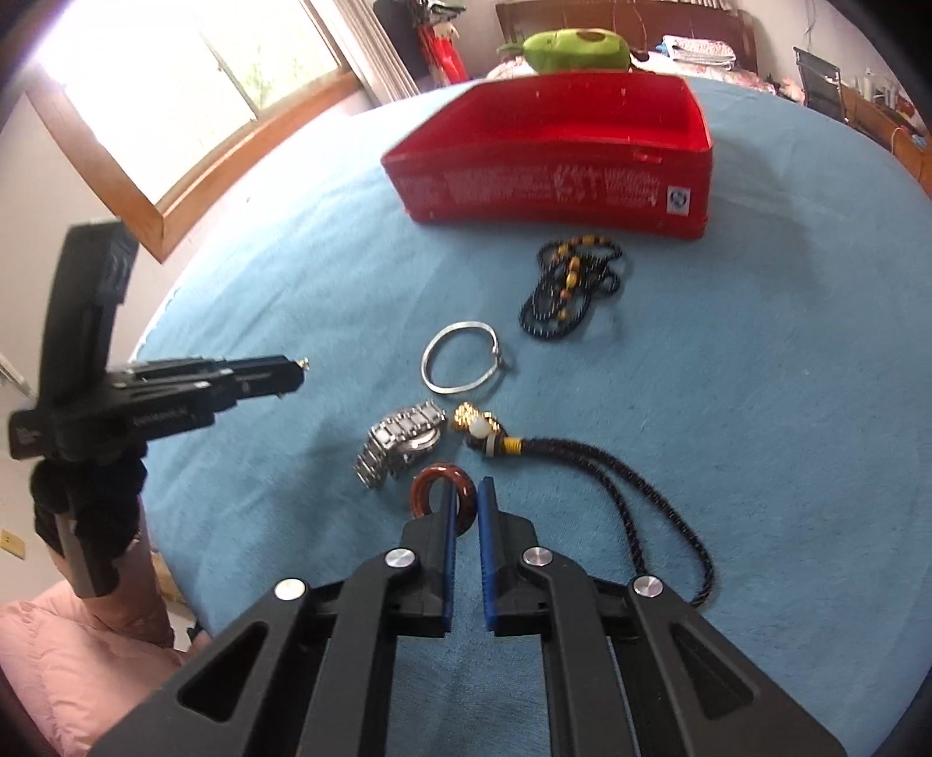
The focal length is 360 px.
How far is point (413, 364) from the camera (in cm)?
21.4
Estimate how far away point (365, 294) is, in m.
0.263
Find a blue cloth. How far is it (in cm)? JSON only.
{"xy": [755, 369], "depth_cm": 14.0}
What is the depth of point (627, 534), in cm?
13.0
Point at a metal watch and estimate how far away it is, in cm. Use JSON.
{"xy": [406, 435], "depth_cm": 17.1}
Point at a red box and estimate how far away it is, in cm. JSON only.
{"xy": [603, 148], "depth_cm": 16.4}
